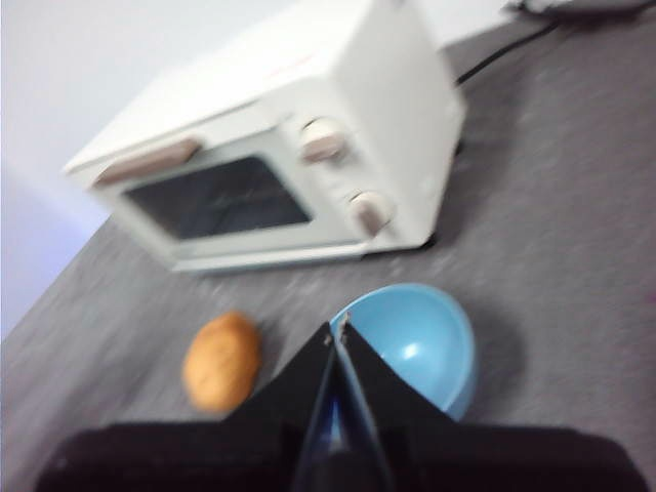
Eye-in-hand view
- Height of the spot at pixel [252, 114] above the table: 19.2 cm
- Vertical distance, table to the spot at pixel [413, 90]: 12.1 cm
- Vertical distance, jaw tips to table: 20.4 cm
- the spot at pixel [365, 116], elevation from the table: 15.7 cm
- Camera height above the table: 29.9 cm
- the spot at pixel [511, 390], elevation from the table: 0.0 cm
